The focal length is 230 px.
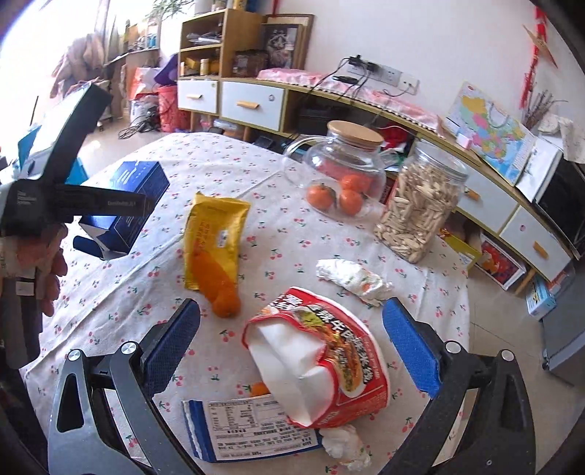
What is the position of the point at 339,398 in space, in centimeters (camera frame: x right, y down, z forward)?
(2.8, 9.7, 10.9)

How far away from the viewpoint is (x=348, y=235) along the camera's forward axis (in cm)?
31.2

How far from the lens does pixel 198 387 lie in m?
0.152

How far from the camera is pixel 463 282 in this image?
0.287 metres

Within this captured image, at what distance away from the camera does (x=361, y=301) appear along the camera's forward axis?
0.788 ft

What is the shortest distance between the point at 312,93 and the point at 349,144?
2.079ft

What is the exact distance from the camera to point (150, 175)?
203mm

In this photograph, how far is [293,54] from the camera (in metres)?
0.871

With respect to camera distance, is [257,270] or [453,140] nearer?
[257,270]

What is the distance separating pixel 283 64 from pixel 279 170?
0.951 metres

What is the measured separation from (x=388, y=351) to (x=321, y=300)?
0.306ft

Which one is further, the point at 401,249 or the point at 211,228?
the point at 401,249

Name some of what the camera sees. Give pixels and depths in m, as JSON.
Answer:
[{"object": "crumpled tissue", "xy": [351, 277], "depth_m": 0.230}, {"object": "blue-and-white label wrapper", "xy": [237, 424], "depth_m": 0.119}, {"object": "yellow snack wrapper", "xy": [216, 237], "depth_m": 0.258}, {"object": "crushed red noodle cup", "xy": [329, 358], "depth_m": 0.127}]

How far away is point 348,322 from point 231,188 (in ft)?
0.878

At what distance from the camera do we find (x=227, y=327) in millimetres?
199

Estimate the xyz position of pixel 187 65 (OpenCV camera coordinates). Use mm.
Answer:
(-611, -1004, 906)

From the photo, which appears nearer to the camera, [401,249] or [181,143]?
[401,249]

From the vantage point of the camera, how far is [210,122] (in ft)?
3.612
